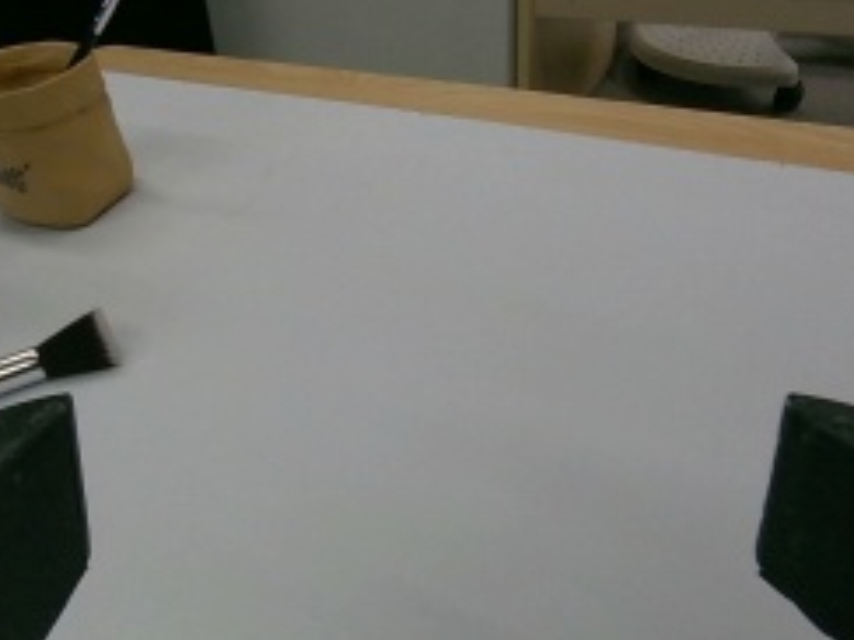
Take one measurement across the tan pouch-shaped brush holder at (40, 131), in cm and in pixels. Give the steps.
Physical size: about 10.3 cm
Edges: (12, 48), (74, 226)
Size in pixels = sqrt((74 - 12)^2 + (226 - 48)^2) = 188 px
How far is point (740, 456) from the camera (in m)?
0.244
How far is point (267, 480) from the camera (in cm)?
26.1
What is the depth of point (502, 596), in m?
0.218
